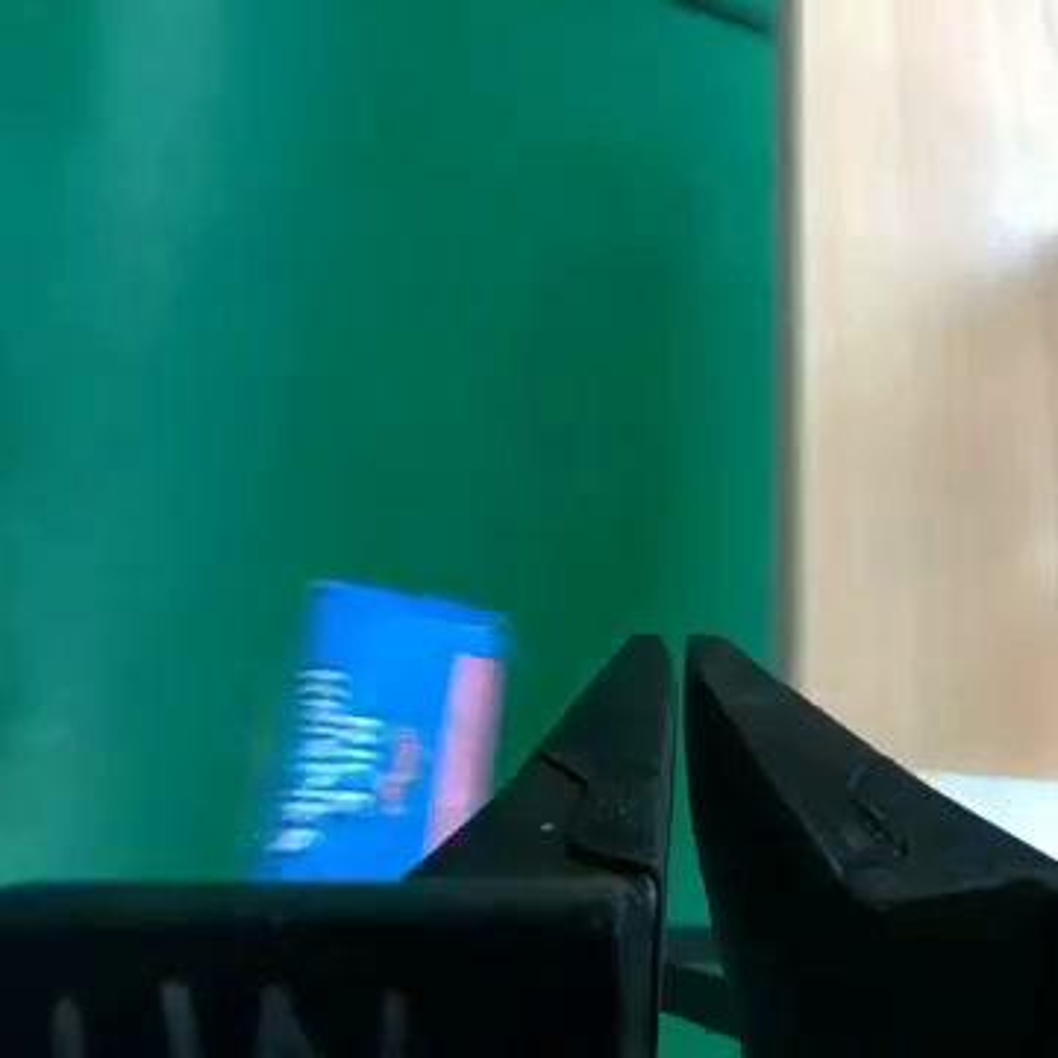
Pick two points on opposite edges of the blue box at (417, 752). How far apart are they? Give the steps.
Actual size ≈ 4.1 cm
Edges: (285, 724), (492, 768)
Size in the image = √((492 − 285)² + (768 − 724)²) = 212 px
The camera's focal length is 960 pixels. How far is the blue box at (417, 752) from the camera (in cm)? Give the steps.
Distance = focal length × actual size / size in the image = 960 × 4.1 / 212 = 18.6 cm
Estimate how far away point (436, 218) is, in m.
0.360
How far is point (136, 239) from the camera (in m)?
0.316
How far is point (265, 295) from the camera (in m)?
0.328
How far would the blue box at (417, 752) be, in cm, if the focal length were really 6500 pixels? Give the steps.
Distance = focal length × actual size / size in the image = 6500 × 4.1 / 212 = 125.7 cm
